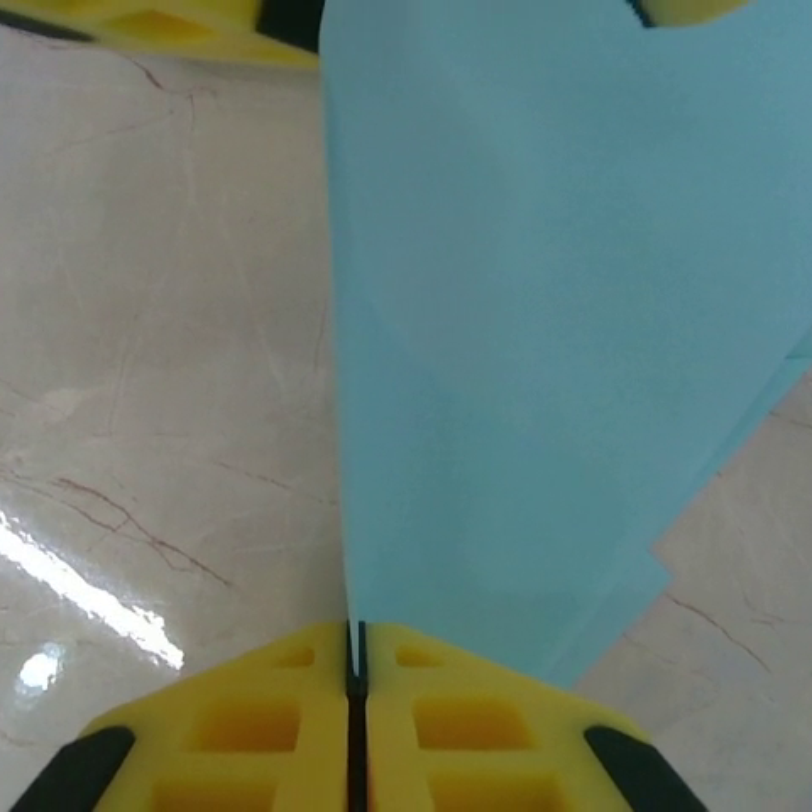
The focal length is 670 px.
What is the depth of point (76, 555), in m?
0.105
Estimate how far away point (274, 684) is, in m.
0.072
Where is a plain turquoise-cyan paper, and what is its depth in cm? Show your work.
Position in the image: (601, 219)
Endpoints: (339, 341), (809, 341)
Apparent span = 809 - 339 = 470 px
True span ≈ 7.4 cm
Distance = focal length * true span / apparent span = 670 * 7.4 / 470 = 10.5 cm
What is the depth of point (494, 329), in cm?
10.3
